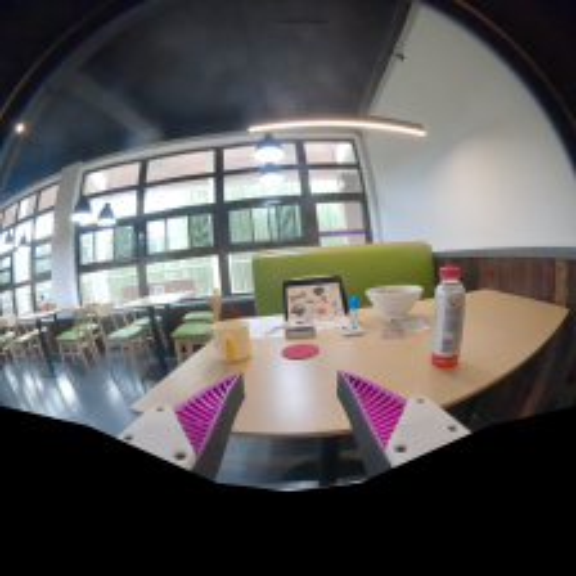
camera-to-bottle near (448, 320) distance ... 31 centimeters
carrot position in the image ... carrot not found
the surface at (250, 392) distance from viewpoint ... 35 centimeters
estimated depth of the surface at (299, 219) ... 329 centimeters
